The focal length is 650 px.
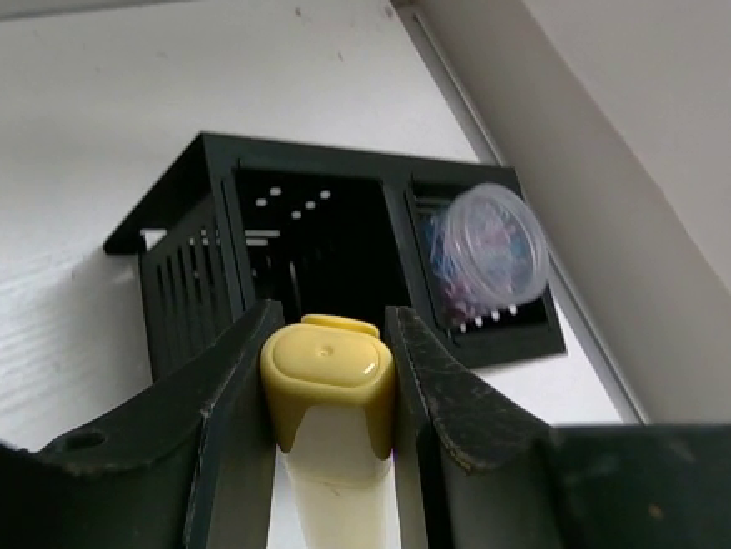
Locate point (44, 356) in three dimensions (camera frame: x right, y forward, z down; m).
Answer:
(-0.154, 0.311, 0.039)

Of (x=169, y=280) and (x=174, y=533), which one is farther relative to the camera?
(x=169, y=280)

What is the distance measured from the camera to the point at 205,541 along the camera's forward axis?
7.8 cm

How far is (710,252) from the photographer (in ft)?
1.75

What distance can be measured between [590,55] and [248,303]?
408mm

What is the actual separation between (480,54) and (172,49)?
30.4 cm

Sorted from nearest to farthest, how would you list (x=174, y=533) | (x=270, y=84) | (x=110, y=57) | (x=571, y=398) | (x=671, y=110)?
(x=174, y=533)
(x=110, y=57)
(x=270, y=84)
(x=671, y=110)
(x=571, y=398)

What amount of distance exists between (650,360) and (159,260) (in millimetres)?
482

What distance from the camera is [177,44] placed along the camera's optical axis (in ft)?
1.36

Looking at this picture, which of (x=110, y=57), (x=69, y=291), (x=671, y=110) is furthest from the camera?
(x=671, y=110)

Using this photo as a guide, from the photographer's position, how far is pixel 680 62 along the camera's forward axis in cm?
48.7

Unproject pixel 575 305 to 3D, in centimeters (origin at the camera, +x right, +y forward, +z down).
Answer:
(19.6, 61.2, 2.8)

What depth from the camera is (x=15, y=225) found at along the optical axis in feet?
1.05

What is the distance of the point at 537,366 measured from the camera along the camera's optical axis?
1.742 feet

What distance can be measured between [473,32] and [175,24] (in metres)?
0.29

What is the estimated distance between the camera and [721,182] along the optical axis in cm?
50.5

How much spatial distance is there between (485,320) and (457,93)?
340 mm

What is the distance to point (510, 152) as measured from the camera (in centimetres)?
61.9

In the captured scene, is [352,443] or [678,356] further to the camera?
[678,356]

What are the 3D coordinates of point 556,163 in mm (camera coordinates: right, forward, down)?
(174, 591, -101)

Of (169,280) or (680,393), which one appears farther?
(680,393)

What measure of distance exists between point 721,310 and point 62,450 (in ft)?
1.91

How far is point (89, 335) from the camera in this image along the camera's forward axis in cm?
32.7
